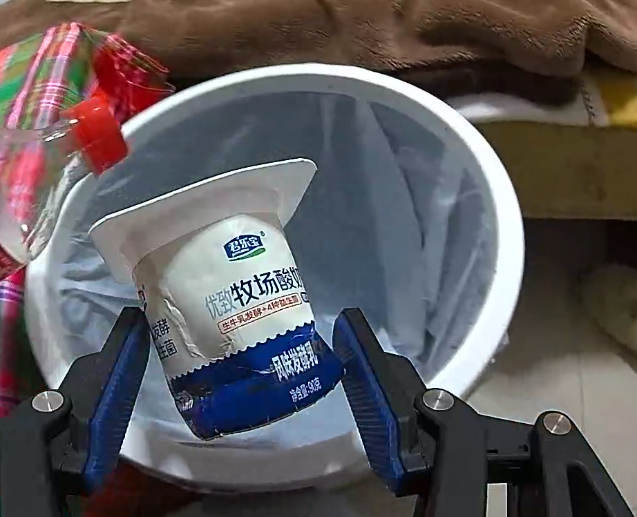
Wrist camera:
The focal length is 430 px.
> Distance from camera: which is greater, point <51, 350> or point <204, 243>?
Point <51, 350>
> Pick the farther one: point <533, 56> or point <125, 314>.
Point <533, 56>
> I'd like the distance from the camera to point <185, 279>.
10 cm
